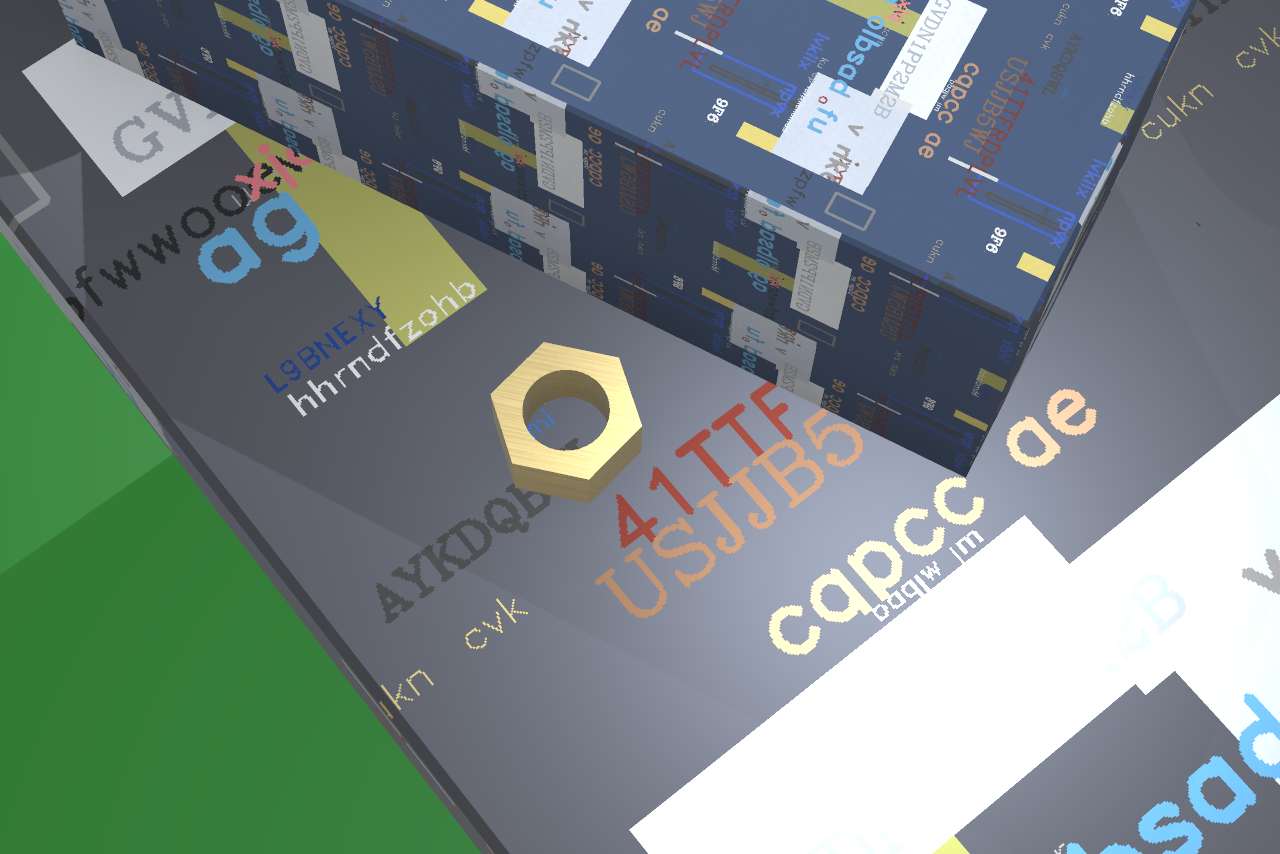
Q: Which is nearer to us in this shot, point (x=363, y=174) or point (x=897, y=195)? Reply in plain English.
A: Pretty sure it's point (x=897, y=195).
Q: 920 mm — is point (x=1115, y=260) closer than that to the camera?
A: yes
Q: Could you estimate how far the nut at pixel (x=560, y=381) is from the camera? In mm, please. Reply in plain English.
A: Looks like 423 mm.
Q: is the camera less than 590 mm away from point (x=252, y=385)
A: yes
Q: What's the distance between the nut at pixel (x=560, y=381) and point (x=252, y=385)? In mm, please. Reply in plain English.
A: Roughly 62 mm in a straight line.
